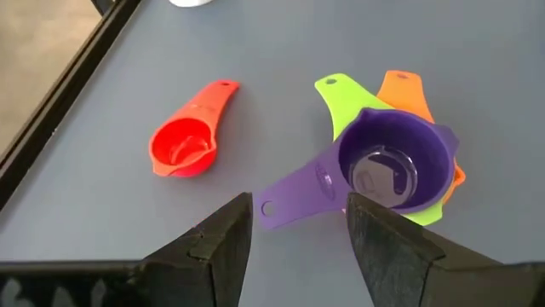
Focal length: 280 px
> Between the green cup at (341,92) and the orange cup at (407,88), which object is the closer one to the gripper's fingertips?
the green cup
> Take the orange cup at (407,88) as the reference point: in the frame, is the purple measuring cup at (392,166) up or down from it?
down
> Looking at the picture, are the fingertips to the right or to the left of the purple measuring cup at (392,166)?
left
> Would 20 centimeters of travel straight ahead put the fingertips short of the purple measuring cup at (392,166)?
no
